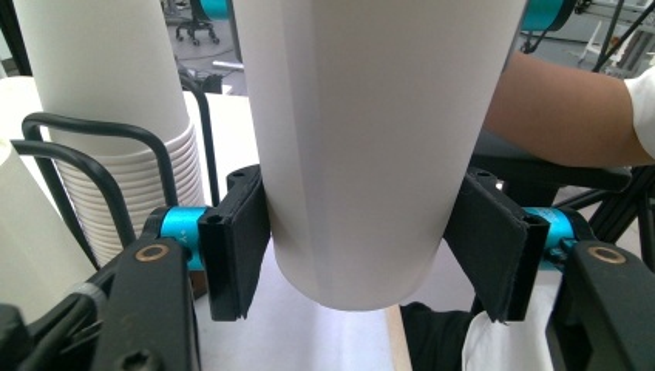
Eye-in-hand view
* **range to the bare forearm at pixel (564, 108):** 28.3 centimeters
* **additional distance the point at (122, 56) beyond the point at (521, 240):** 8.0 centimeters
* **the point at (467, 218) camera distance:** 9.2 centimeters
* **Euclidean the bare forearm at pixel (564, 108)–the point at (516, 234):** 27.6 centimeters
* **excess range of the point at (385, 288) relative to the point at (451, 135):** 2.4 centimeters
